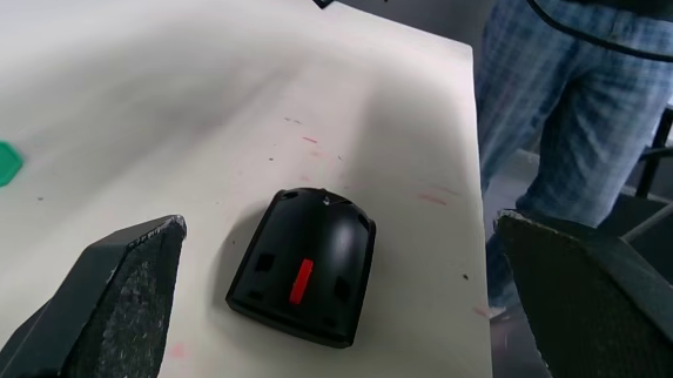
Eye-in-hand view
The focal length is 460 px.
What's the actual width across the mouse?
5.7 cm

